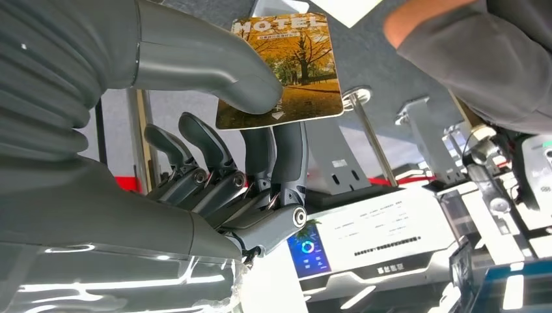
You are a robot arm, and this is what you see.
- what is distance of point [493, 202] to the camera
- 158.5 cm.
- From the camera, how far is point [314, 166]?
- 116.3 cm.
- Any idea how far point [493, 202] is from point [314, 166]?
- 118.7 cm.
